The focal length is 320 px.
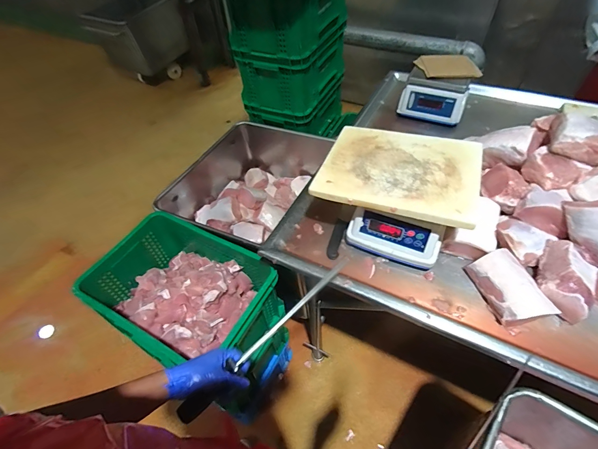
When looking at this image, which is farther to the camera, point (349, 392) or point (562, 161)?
point (349, 392)

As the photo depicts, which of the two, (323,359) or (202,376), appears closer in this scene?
(202,376)

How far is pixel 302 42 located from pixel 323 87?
34.3 cm

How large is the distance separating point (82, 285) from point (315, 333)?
2.717ft

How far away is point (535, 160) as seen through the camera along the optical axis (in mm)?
838

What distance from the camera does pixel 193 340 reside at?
94.1 cm

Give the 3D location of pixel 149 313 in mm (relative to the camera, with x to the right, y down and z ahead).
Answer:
(-454, 269, 960)

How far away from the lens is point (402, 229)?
0.784m

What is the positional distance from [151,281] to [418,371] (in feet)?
4.013

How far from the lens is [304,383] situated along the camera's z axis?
4.700 ft

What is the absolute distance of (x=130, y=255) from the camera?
1.074m

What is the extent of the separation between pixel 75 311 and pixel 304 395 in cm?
139.4

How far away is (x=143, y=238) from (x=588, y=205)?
49.53 inches

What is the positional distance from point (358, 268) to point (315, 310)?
0.327 m

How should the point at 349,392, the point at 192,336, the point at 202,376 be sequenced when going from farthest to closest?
the point at 349,392, the point at 192,336, the point at 202,376

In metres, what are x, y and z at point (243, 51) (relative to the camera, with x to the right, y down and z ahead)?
(-0.237, -0.741, 1.356)

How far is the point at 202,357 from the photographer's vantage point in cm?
56.1

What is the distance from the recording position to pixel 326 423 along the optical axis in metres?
1.342

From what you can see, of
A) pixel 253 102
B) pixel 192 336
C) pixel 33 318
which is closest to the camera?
pixel 192 336

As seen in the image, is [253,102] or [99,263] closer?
[99,263]

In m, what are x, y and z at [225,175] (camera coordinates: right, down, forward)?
(-0.409, -0.274, 1.759)

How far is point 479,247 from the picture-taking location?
76.6 cm

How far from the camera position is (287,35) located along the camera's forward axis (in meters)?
1.229
